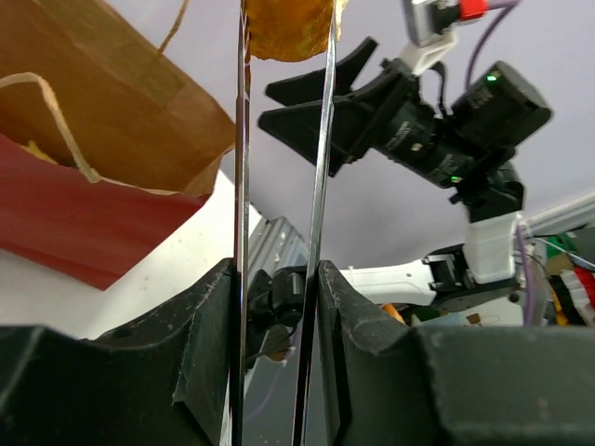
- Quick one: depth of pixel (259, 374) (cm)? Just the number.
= 63.4
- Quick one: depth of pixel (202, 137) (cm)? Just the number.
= 42.9
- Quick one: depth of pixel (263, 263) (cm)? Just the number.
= 77.2
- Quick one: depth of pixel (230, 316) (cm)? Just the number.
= 12.7
